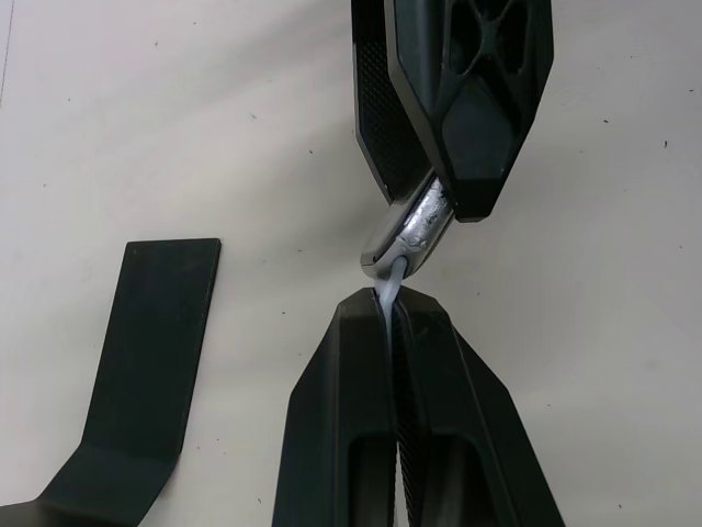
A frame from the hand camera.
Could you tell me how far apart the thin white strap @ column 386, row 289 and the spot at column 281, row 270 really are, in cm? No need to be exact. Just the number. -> 11
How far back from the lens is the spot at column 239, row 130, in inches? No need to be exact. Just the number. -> 9
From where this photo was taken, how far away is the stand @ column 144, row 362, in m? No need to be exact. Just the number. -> 0.21
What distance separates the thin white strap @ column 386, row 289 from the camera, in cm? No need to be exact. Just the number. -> 8
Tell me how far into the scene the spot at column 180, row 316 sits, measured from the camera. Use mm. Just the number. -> 205
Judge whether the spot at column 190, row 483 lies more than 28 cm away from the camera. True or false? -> false
